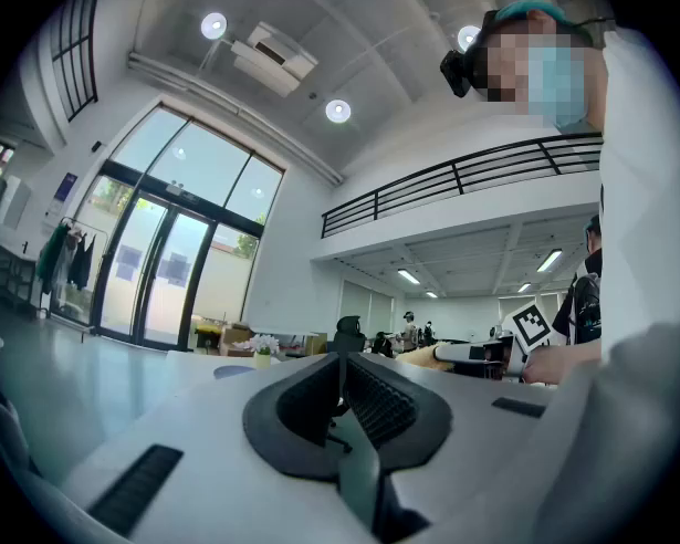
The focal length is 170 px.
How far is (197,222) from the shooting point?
2418 millimetres

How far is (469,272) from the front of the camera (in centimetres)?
378.1

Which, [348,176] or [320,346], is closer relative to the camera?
[320,346]

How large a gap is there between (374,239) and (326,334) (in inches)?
98.08

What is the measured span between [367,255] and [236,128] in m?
4.18

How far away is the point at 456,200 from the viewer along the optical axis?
74.61 inches

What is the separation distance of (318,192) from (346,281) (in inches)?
100.81

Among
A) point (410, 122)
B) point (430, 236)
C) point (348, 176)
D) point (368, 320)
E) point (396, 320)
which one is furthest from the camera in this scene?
point (396, 320)

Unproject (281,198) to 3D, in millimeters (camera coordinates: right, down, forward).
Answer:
(-1316, -1652, 3452)

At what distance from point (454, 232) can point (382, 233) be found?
1.11 metres

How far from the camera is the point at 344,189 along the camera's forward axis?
13.578 feet

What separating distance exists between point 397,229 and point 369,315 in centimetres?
354.6

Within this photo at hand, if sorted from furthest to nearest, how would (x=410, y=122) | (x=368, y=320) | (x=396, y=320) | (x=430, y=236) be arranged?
(x=396, y=320) → (x=368, y=320) → (x=410, y=122) → (x=430, y=236)

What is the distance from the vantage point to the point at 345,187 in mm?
4145

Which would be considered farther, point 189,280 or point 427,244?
point 427,244

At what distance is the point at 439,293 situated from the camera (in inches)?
211.99

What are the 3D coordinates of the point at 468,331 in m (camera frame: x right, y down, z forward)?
(4.381, 2.039, 4.710)

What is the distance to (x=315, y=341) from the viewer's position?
3503 mm

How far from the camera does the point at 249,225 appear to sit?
3.12 m

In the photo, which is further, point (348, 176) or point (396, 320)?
point (396, 320)

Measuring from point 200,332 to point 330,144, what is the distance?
17.552 ft

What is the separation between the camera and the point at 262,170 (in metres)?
3.42

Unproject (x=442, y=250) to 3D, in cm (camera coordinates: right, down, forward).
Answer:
(206.0, -43.0, 302.0)
